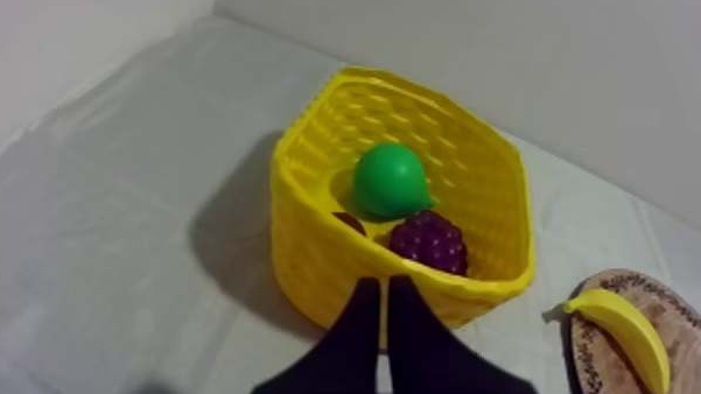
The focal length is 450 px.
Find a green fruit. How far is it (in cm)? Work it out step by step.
Pixel: (391, 181)
Edges: (353, 192), (424, 171)
Apparent size = √((424 − 353)² + (192 − 171)²) = 74 px
Real size ≈ 6.6 cm
Distance = focal length × real size / apparent size = 450 × 6.6 / 74 = 40.1 cm
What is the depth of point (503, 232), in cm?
35.0
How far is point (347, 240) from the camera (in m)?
0.238
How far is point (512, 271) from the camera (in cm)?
29.3
